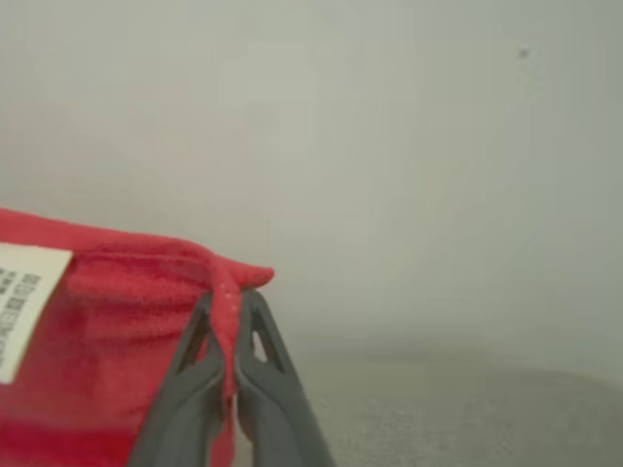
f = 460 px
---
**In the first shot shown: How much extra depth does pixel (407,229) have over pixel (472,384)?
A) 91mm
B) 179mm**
A) 91mm

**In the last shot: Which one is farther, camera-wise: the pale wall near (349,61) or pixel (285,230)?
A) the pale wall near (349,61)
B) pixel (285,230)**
B) pixel (285,230)

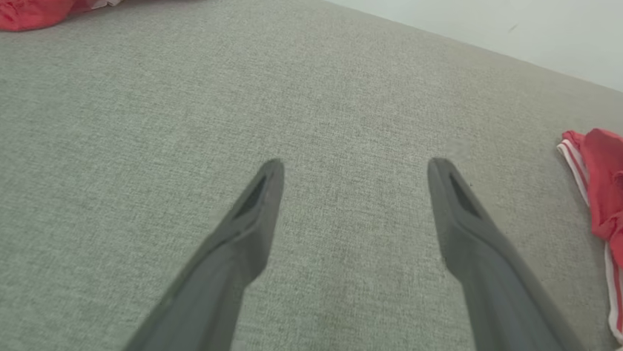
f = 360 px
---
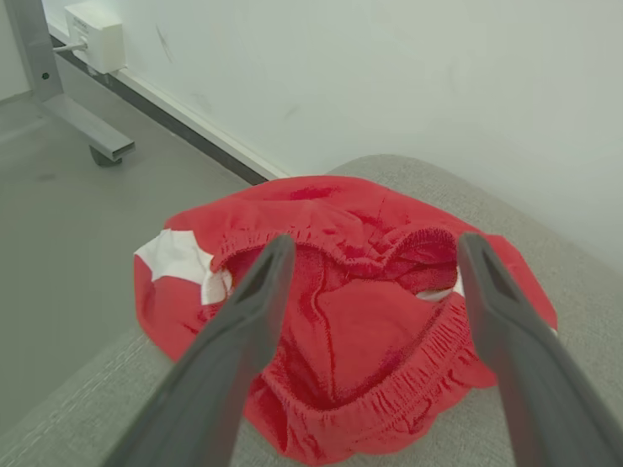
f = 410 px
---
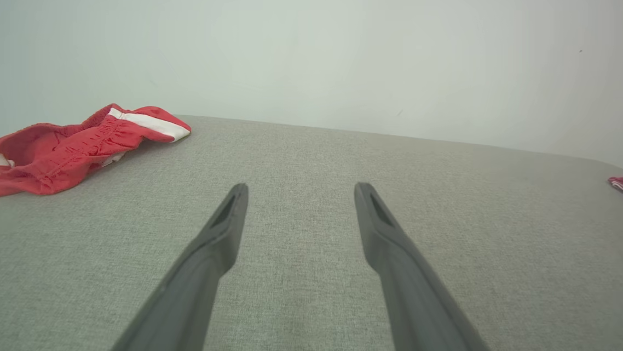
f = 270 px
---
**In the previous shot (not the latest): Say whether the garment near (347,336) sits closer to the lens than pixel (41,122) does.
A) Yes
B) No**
A) Yes

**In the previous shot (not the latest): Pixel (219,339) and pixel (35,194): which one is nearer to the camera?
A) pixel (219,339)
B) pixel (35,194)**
A) pixel (219,339)

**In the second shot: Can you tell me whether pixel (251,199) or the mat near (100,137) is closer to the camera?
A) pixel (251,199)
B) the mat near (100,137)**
A) pixel (251,199)

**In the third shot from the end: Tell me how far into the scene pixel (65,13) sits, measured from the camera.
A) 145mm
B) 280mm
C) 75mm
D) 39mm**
B) 280mm

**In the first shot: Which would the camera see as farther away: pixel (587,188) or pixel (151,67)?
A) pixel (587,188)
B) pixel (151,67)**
A) pixel (587,188)

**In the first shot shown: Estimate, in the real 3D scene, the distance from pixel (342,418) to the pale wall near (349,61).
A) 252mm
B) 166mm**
A) 252mm

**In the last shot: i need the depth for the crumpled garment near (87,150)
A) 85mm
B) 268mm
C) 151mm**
B) 268mm

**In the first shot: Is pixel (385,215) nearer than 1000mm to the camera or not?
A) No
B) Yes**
B) Yes

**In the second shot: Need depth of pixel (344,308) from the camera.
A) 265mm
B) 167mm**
B) 167mm

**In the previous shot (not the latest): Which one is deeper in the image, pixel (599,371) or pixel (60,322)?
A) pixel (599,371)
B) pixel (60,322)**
B) pixel (60,322)

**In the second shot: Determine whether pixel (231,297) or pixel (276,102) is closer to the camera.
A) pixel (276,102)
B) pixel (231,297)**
B) pixel (231,297)

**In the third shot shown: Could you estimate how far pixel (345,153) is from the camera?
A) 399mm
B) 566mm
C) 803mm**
B) 566mm

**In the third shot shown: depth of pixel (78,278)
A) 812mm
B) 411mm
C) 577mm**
C) 577mm

